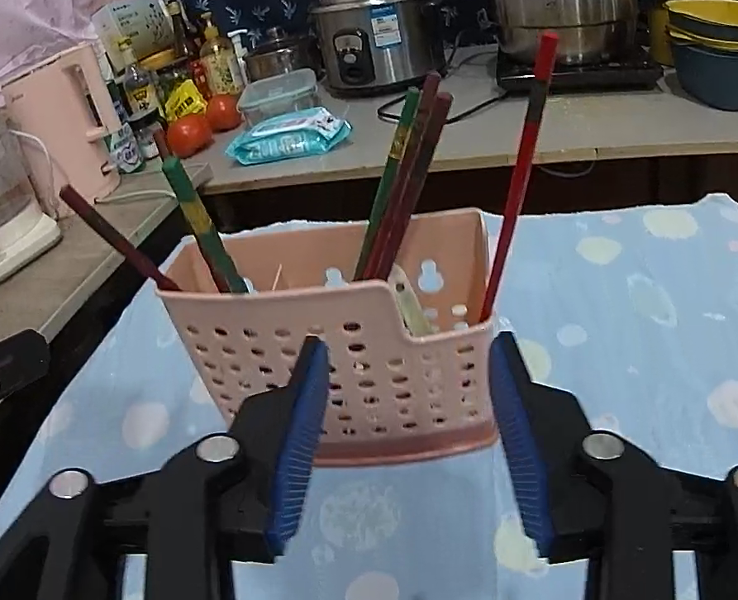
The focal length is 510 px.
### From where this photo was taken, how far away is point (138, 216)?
0.648 m

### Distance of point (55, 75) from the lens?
0.617 m

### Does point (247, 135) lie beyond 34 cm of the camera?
Yep

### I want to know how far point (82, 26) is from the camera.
0.922 m

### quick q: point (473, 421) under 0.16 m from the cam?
Nope

